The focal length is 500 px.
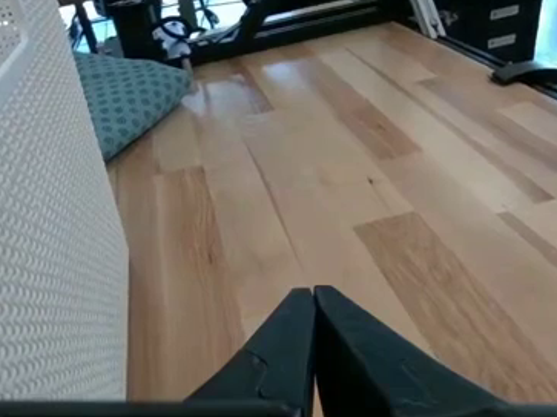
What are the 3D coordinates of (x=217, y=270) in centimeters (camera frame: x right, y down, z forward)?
(-4.1, 4.1, 32.8)

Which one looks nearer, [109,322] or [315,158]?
[109,322]

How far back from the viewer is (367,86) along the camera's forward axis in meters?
0.55

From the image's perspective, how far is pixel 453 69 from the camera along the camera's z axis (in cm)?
55.3

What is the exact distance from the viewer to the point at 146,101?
527 mm

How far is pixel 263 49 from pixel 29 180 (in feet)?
1.93

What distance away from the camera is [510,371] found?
236mm

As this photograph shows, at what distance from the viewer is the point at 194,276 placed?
325 mm

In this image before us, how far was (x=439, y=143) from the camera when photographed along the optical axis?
1.387ft

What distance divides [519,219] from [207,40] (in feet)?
1.74

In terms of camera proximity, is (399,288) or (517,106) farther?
(517,106)

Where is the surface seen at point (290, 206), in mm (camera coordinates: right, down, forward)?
(9, -2, 378)

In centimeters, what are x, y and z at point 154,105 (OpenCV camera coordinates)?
(-13.3, -11.0, 53.0)

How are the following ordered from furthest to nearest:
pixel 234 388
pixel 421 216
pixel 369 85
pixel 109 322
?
pixel 369 85
pixel 421 216
pixel 109 322
pixel 234 388

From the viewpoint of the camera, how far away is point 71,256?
0.21 m

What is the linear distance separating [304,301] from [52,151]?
0.531 feet

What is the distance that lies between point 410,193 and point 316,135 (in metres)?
0.13

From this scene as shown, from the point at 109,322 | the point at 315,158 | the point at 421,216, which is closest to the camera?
the point at 109,322

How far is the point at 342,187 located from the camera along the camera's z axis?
15.27 inches

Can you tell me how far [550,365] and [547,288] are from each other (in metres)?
0.05

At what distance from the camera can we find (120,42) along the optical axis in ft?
2.17

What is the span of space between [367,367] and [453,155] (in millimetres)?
365
